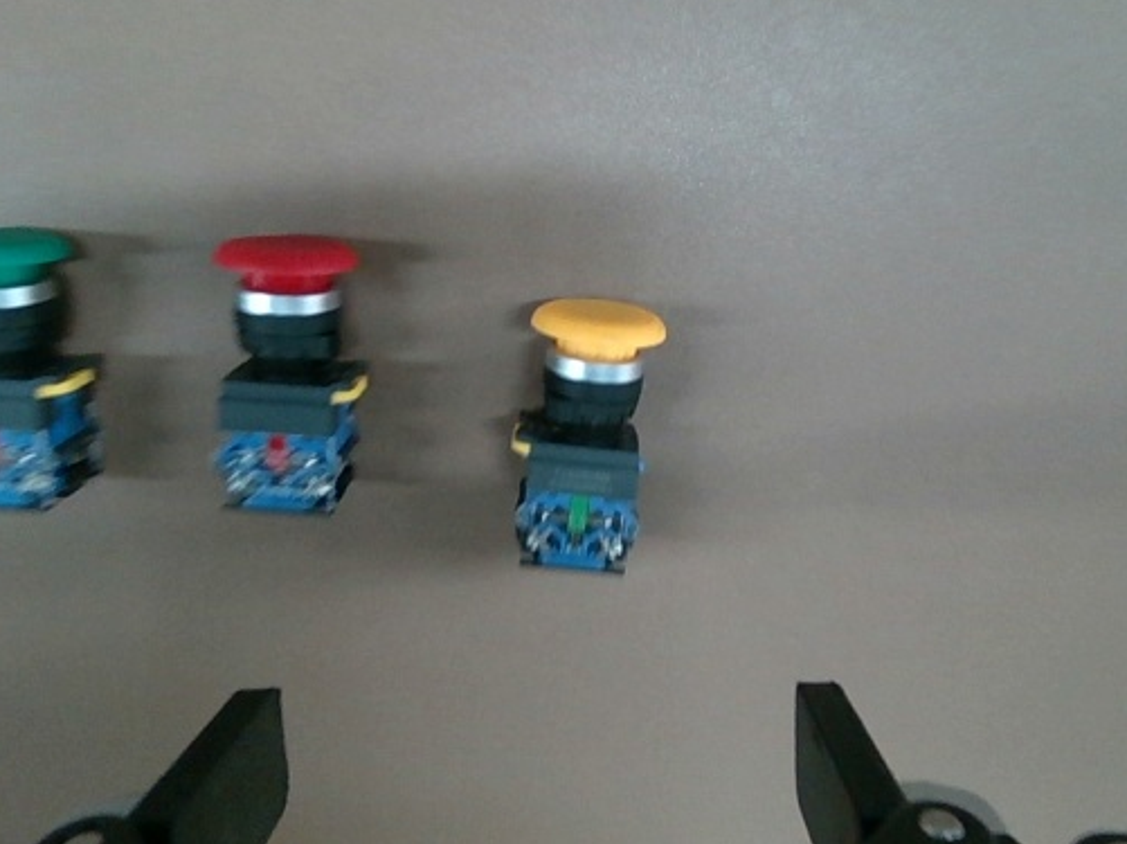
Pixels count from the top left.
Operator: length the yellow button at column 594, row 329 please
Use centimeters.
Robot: About 3.6 cm
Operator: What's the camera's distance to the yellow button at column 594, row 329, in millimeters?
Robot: About 245 mm
